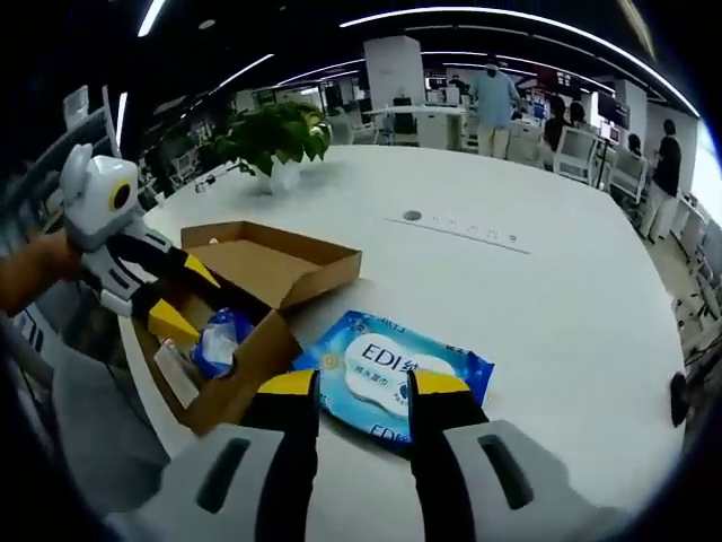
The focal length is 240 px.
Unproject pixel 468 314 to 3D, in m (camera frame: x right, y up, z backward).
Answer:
(0.138, -0.062, -0.284)

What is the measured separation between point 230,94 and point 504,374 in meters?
7.04

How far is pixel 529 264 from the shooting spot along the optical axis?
13.01 inches

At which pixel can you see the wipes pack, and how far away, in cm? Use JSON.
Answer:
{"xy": [397, 377], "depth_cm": 19.6}

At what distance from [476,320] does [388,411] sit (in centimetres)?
17.1

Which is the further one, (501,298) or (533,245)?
(533,245)

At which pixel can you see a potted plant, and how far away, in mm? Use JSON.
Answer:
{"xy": [271, 137], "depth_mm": 547}

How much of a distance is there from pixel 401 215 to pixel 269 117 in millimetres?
438

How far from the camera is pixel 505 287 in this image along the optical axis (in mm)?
306

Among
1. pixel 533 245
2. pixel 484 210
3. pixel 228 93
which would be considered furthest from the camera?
pixel 228 93

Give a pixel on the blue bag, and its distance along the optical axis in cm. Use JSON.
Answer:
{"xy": [218, 340], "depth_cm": 24.1}

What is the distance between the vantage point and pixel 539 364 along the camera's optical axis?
8.21 inches

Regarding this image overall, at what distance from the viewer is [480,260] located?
35.7cm

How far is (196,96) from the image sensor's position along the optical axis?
12.209 feet

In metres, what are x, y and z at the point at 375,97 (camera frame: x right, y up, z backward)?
(0.299, 3.932, -4.519)

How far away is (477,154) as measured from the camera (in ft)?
7.73

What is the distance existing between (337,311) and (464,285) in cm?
18.4

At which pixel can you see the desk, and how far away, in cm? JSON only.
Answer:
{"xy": [542, 304], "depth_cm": 27.0}

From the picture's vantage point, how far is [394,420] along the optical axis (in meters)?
0.16

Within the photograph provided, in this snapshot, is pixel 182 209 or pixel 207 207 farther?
pixel 182 209

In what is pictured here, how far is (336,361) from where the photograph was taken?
21.8cm
